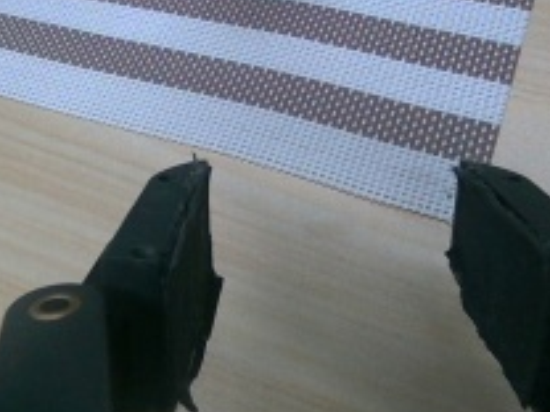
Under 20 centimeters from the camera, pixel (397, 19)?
Yes
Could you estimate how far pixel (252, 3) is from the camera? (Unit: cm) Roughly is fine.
16 centimeters
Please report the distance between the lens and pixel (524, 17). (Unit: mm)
140 millimeters
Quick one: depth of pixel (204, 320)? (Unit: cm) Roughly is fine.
9 centimeters
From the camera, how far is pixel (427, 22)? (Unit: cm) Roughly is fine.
14 centimeters
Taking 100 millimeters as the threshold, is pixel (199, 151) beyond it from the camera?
Yes
